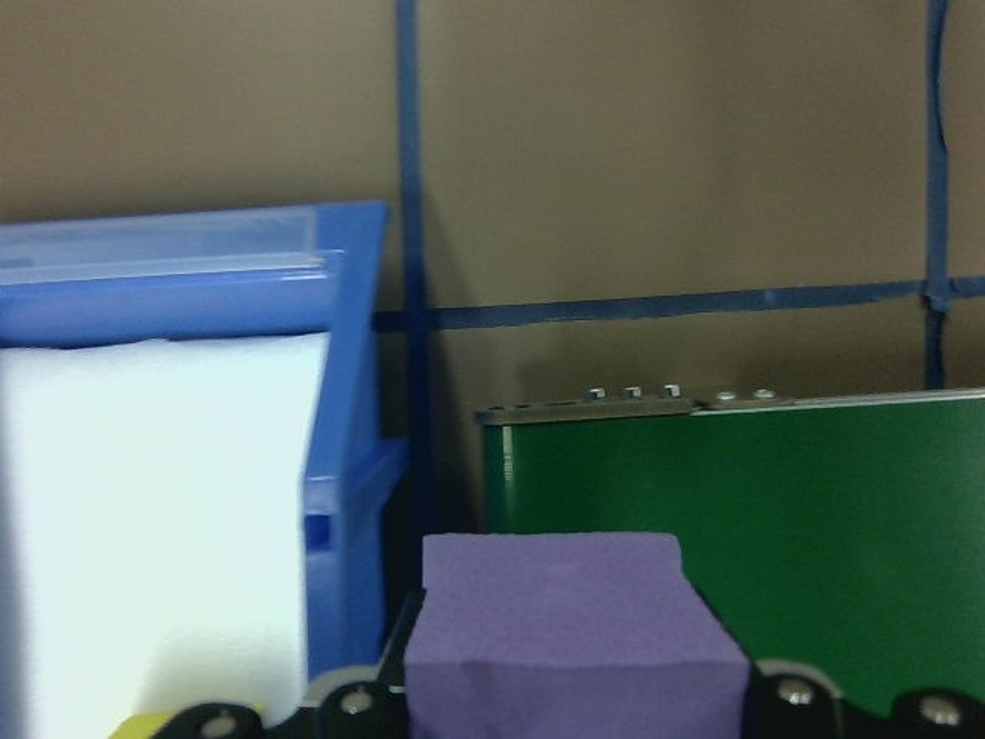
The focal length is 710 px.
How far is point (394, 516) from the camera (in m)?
0.348
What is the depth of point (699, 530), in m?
0.275
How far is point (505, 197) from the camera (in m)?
0.341
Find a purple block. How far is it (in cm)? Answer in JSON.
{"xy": [548, 635], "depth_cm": 12.2}
